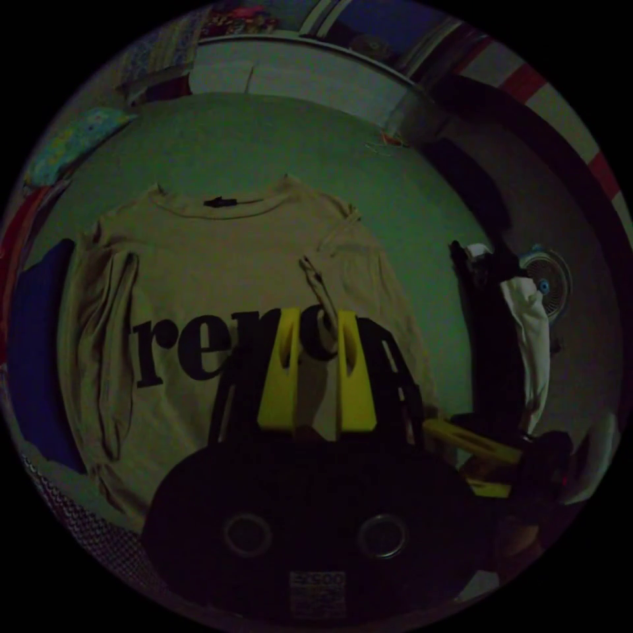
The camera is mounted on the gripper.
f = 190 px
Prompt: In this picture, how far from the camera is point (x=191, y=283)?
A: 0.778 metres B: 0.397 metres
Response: B

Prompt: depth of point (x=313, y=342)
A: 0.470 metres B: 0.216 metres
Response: A

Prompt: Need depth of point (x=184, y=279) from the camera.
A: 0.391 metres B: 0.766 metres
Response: A

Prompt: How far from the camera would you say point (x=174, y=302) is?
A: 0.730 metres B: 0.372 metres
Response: B

